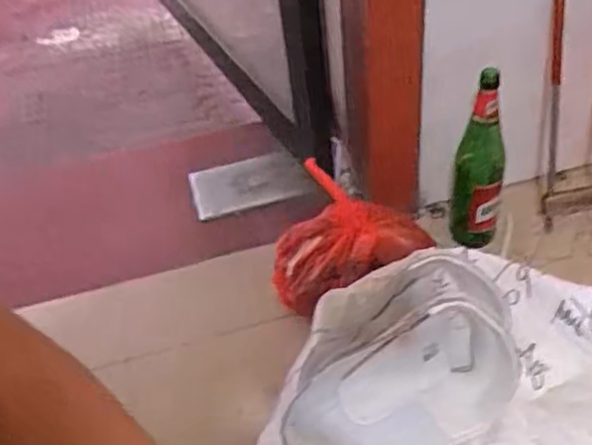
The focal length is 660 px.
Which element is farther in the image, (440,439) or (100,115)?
(100,115)

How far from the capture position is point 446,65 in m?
1.043

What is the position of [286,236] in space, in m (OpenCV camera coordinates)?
(-0.011, 0.022, 0.930)

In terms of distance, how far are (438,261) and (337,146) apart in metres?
0.592

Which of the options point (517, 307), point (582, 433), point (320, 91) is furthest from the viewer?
point (320, 91)

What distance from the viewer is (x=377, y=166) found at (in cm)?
126.1

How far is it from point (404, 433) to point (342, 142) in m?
0.684

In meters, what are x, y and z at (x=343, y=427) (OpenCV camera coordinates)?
(0.047, 0.200, 0.630)

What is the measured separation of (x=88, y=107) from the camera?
1.360 m

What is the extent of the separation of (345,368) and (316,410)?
0.165 ft

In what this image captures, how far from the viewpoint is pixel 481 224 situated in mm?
940

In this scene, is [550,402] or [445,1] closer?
[550,402]

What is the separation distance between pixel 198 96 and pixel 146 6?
0.975 ft

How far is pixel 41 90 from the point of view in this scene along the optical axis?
1378 mm

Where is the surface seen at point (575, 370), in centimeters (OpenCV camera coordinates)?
(31.2, 16.5, 69.6)

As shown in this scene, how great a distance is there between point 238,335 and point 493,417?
0.380 meters

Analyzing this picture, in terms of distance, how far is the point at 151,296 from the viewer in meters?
0.995

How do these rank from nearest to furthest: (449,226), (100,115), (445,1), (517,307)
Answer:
(517,307) → (445,1) → (449,226) → (100,115)

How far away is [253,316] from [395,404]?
1.010 ft

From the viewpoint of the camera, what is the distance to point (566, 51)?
3.398 feet

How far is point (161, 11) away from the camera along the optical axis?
1443mm

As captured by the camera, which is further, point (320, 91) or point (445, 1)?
point (320, 91)

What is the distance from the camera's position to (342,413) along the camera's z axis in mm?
628
